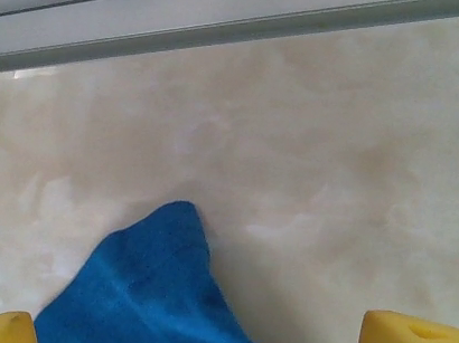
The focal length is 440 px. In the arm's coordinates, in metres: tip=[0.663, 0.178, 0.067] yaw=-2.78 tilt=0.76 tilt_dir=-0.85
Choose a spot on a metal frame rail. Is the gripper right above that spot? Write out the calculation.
Metal frame rail: pixel (195, 1)
Spot straight below the gripper: (239, 319)
Gap right in the picture: about -0.015 m
Gap up in the picture: about 0.115 m
Picture right, in the arm's axes = (cos(yaw), sin(yaw)) = (cos(-2.78), sin(-2.78)) = (-0.935, -0.354)
Picture up, in the arm's axes = (-sin(yaw), cos(yaw)) = (0.354, -0.935)
Move = gap right * picture right + gap up * picture up = -0.015 * (-0.935, -0.354) + 0.115 * (0.354, -0.935) = (0.055, -0.102) m
Goal = tip + move = (0.663, 0.178) + (0.055, -0.102) = (0.718, 0.076) m
Length of the move = sqrt(0.055^2 + (-0.102)^2) = 0.116 m
Lined up (within 0.02 m)? 0.116 >= 0.02, so no
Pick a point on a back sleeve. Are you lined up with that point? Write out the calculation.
Back sleeve: pixel (162, 342)
Spot straight below the gripper: (239, 319)
Gap right in the picture: about -0.025 m
Gap up in the picture: about -0.008 m
Picture right, in the arm's axes = (cos(yaw), sin(yaw)) = (cos(-2.78), sin(-2.78)) = (-0.935, -0.354)
Picture up, in the arm's axes = (-sin(yaw), cos(yaw)) = (0.354, -0.935)
Move = gap right * picture right + gap up * picture up = -0.025 * (-0.935, -0.354) + (-0.008) * (0.354, -0.935) = (0.021, 0.016) m
Goal = tip + move = (0.663, 0.178) + (0.021, 0.016) = (0.684, 0.194) m
Length of the move = sqrt(0.021^2 + 0.016^2) = 0.026 m
Lined up (within 0.02 m)? 0.026 >= 0.02, so no
